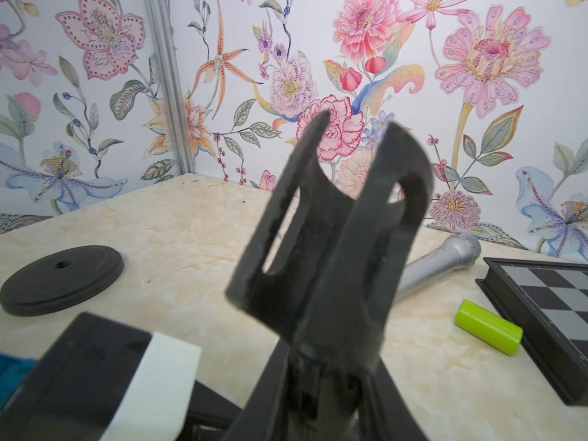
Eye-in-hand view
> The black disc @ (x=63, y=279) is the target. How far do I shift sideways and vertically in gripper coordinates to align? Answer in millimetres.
Left 318 mm / down 115 mm.
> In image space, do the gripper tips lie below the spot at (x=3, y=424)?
No.
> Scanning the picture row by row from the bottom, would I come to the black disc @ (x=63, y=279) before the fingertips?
No.
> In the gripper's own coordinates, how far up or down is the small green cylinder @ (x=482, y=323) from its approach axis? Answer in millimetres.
Down 138 mm.
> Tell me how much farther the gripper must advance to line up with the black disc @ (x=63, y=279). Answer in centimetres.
16.8 cm.
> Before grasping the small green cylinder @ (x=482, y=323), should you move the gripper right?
Yes.
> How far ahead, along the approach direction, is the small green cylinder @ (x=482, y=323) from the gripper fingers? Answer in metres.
0.131 m.
